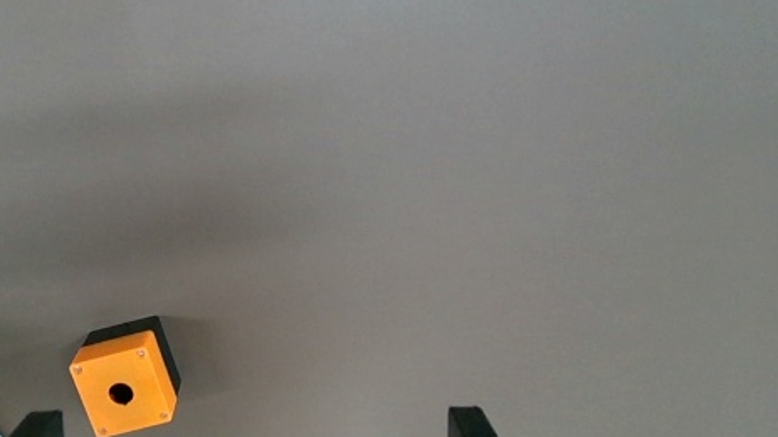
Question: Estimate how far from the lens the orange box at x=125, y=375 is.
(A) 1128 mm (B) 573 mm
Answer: B

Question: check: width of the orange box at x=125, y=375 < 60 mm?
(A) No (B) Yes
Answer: A

